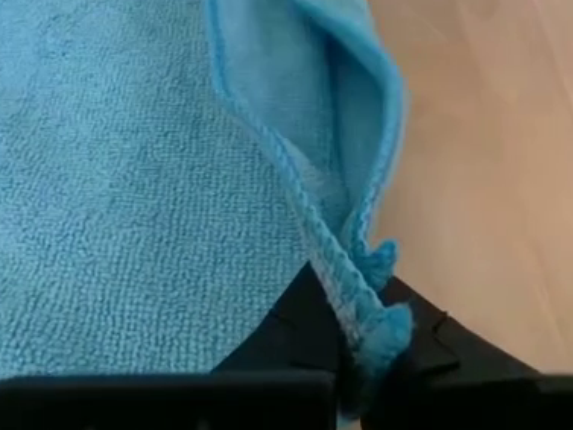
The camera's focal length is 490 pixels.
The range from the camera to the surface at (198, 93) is 6.3 in.
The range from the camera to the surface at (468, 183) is 5.2 in.
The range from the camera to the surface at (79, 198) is 5.7 in.
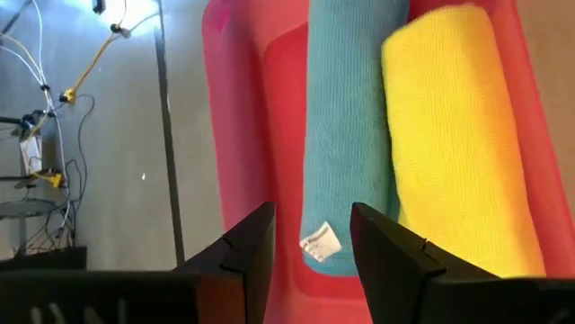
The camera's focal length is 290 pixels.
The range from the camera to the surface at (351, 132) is 7.3 in.
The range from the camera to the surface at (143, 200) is 73.4 in.
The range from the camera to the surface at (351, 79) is 7.3 in.
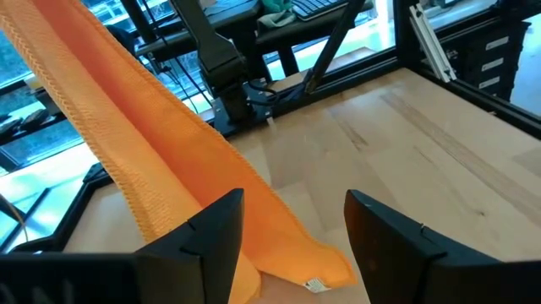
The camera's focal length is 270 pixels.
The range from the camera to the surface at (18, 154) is 127.2 in.
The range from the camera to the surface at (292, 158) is 17.9 in.
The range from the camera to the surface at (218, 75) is 19.4 in.
